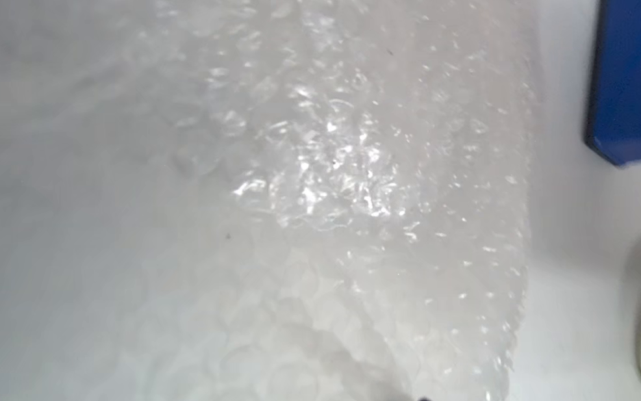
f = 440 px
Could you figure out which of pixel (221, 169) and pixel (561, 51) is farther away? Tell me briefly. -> Between pixel (221, 169) and pixel (561, 51), the one lying at greater depth is pixel (561, 51).
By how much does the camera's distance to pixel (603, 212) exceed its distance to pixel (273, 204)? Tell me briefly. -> With pixel (273, 204) set to zero depth, pixel (603, 212) sits at 15.1 centimeters.
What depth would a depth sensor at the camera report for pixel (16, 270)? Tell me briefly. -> From the lens, pixel (16, 270) is about 13.9 centimeters away.
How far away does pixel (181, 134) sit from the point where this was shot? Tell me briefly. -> Seen from the camera, pixel (181, 134) lies at a depth of 15.5 centimeters.
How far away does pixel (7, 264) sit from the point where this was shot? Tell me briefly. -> The camera is separated from pixel (7, 264) by 13.8 centimeters.
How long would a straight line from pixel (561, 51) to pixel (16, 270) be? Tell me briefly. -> The segment joining pixel (561, 51) and pixel (16, 270) has a length of 32.3 centimeters.
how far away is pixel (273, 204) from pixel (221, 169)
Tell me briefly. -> From pixel (221, 169) to pixel (273, 204) it is 2.2 centimeters.
